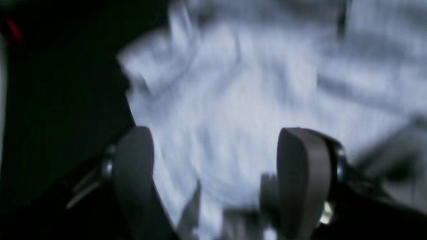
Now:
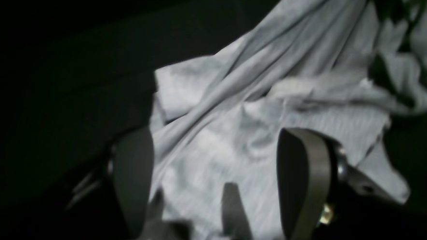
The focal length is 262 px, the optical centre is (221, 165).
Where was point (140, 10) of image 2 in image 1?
out of view
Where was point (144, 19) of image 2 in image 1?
out of view
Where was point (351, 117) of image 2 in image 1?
[408, 27]
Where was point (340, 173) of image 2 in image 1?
on the gripper
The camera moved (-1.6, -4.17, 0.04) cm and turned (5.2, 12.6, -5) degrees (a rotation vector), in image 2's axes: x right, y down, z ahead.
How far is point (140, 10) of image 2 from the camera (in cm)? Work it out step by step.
In image 1: out of view, so can't triangulate
Depth by eye ≈ 43.5 cm
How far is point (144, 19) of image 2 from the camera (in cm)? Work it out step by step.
In image 1: out of view, so can't triangulate
Depth by eye ≈ 42.5 cm
